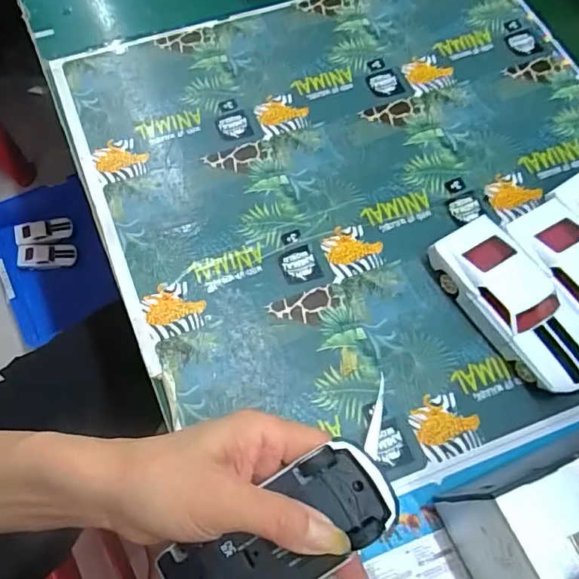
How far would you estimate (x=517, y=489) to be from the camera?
0.900 feet

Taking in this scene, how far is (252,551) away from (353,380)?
13.9cm

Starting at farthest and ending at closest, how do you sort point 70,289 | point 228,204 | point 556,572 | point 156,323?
point 70,289, point 228,204, point 156,323, point 556,572

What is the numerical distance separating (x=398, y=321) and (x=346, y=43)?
0.904ft

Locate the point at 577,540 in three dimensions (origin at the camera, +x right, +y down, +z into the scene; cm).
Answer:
(13.4, 11.9, 26.8)

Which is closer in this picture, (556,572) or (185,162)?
(556,572)

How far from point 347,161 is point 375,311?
0.134 metres

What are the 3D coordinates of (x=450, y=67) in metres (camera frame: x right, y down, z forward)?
(0.142, -0.203, 0.495)

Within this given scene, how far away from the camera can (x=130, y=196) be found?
1.313ft

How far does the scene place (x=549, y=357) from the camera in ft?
1.212

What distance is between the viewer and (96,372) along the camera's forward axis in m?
0.558

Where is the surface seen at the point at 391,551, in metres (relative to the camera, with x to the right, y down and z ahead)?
(0.060, 0.161, 0.328)

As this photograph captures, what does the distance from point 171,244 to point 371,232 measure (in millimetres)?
156

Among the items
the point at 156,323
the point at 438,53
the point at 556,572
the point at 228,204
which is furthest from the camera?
the point at 438,53

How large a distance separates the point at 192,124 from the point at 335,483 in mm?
316

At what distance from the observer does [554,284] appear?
0.385m

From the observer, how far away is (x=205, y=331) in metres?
0.364

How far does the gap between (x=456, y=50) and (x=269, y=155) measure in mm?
215

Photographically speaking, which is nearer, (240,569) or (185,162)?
(240,569)

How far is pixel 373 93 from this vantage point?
1.561 feet

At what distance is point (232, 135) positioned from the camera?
43.5cm

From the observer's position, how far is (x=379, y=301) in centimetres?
39.5

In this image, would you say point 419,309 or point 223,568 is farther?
point 419,309
